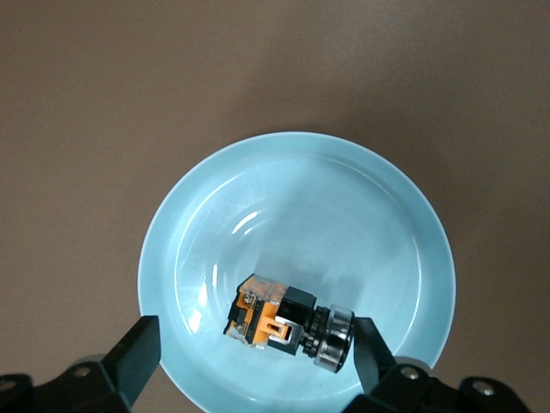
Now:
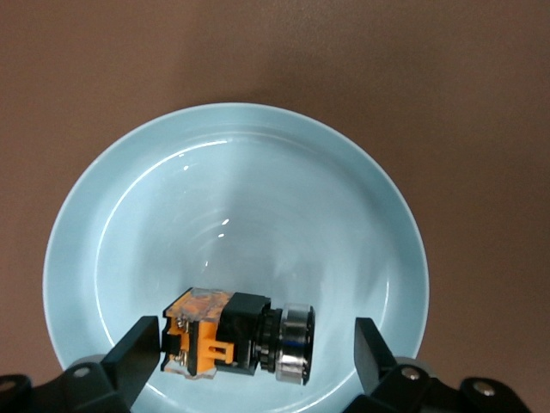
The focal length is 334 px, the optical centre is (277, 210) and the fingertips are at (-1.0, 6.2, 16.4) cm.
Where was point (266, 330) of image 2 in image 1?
[315, 322]
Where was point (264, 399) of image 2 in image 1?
[289, 380]
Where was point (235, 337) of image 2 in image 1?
[290, 321]
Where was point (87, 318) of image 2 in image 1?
[164, 289]
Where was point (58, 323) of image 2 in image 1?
[145, 289]
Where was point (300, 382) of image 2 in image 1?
[333, 370]
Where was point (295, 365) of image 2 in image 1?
[333, 355]
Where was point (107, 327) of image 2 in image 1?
[178, 297]
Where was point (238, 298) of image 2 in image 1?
[292, 291]
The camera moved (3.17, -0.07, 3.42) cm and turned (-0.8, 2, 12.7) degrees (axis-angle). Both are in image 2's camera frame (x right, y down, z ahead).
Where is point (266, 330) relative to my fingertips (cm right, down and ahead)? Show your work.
Match in image 1: (315, 322)
Lens distortion: small
Without the rotation = (315, 322) rotated by (0.8, -2, -12.7) degrees = (326, 307)
Disparity in x = 326 − 266 = 60 px
Pixels from centre = 326 − 277 = 49 px
Depth = (focal length × move right − pixels from centre × move ahead) ÷ disparity = (334 × 3.17 − 49 × 3.42) ÷ 60 = (1058.78 − 167.58) ÷ 60 = 891.2 ÷ 60 = 14.9 cm
Right of the camera = (x − centre x) × depth ÷ focal length = (266 − 277) × 14.9 ÷ 334 = -0.5 cm
Down from the camera = (y − centre y) × depth ÷ focal length = (330 − 210) × 14.9 ÷ 334 = 5.4 cm
Offset = (right, down, depth) − fingertips = (-0.5, 5.4, 14.9) − (-1.0, 6.2, 16.4) = (0.5, -0.8, -1.5) cm
Between the fingers? yes
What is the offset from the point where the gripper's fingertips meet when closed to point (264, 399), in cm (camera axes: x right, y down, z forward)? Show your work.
Match in image 1: (289, 380)
Lens distortion: small
Without the rotation = (289, 380) rotated by (0.8, -2, -12.7) degrees = (314, 368)
Disparity in x = 314 − 264 = 50 px
Pixels from centre = 314 − 277 = 37 px
Depth = (focal length × move right − pixels from centre × move ahead) ÷ disparity = (334 × 3.17 − 37 × 3.42) ÷ 50 = (1058.78 − 126.54) ÷ 50 = 932.24 ÷ 50 = 18.6 cm
Right of the camera = (x − centre x) × depth ÷ focal length = (264 − 277) × 18.6 ÷ 334 = -0.7 cm
Down from the camera = (y − centre y) × depth ÷ focal length = (399 − 210) × 18.6 ÷ 334 = 10.5 cm
Offset = (right, down, depth) − fingertips = (-0.7, 10.5, 18.6) − (-1.0, 6.2, 16.4) = (0.3, 4.3, 2.2) cm
Between the fingers? no
